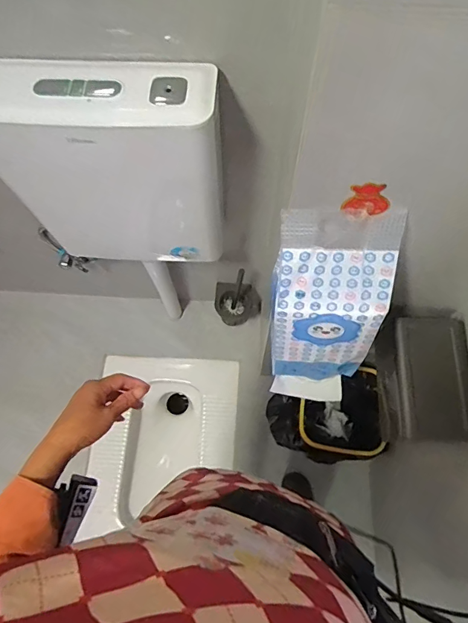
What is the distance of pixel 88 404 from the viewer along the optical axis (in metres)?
0.51

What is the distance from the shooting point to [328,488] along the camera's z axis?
4.360 ft

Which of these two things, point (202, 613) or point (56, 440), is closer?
point (202, 613)

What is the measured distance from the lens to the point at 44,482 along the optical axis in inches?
17.81

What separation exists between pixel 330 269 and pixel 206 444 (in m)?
1.01

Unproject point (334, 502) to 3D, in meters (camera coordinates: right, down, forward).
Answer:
(0.304, 0.575, 1.308)

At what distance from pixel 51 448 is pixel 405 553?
81.4 cm

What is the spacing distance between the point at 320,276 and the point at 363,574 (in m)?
0.34

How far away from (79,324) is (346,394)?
0.93 meters

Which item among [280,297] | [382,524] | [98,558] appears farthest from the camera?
[382,524]

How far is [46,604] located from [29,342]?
1475 mm

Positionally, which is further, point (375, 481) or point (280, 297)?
point (375, 481)

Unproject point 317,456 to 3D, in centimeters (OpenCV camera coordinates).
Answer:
(22.3, 38.5, 114.9)

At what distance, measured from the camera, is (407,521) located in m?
0.96

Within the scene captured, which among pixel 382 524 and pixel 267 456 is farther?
pixel 267 456

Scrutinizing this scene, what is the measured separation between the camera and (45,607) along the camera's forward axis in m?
0.23

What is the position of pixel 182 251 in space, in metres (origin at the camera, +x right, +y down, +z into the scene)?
(-0.115, -0.135, 0.946)

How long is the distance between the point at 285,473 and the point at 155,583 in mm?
1213

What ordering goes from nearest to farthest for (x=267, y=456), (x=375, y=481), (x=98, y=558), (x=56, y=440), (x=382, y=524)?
1. (x=98, y=558)
2. (x=56, y=440)
3. (x=382, y=524)
4. (x=375, y=481)
5. (x=267, y=456)

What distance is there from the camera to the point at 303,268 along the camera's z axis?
568 millimetres

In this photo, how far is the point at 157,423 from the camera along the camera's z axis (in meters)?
1.56

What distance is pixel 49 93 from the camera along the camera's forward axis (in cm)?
61.6

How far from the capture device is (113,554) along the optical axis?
272mm
